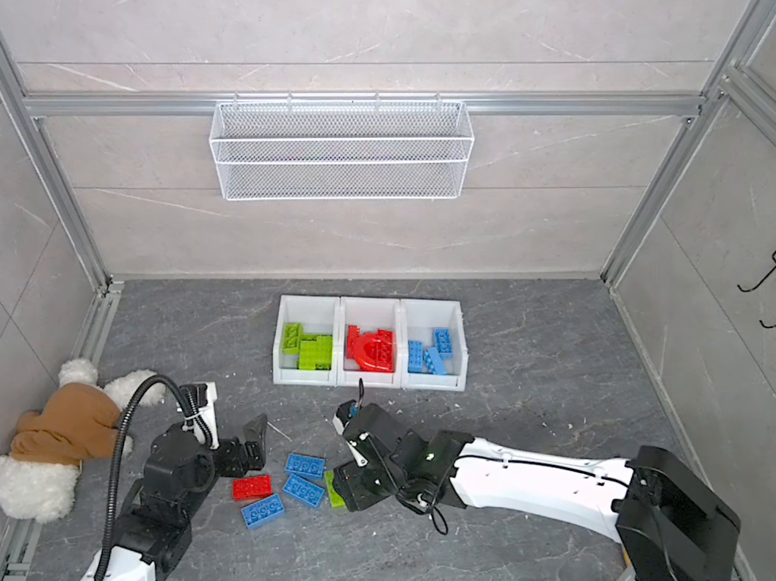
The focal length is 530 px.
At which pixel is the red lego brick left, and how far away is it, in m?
(244, 488), 0.893 m
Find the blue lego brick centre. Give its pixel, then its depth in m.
(299, 488), 0.892 m
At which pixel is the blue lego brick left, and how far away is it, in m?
(255, 515), 0.872 m
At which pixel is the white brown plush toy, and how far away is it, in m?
(70, 432), 0.887 m
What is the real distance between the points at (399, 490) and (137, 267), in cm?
86.0
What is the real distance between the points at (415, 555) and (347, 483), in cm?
20.1
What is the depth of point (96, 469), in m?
0.939
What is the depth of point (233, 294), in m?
1.203
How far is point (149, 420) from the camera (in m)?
1.000
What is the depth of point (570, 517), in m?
0.518
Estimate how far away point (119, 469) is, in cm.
58.4
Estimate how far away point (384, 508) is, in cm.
89.3
